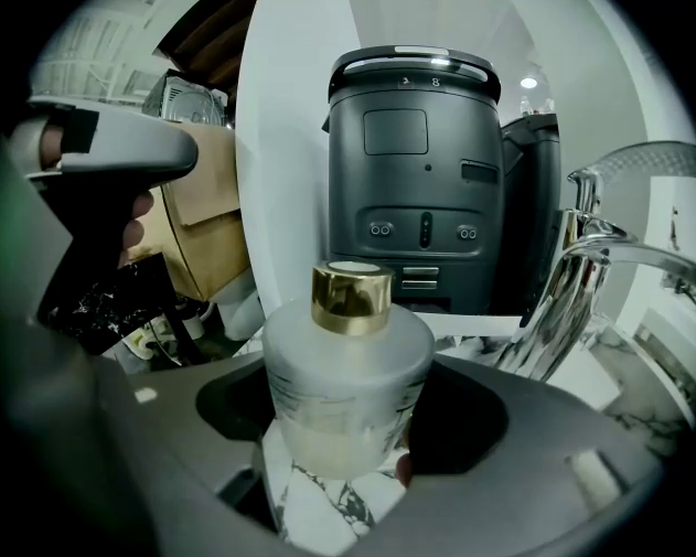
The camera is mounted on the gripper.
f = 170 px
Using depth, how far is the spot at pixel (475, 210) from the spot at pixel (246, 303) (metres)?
0.954 meters

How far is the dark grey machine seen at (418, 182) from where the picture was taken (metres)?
0.356 meters

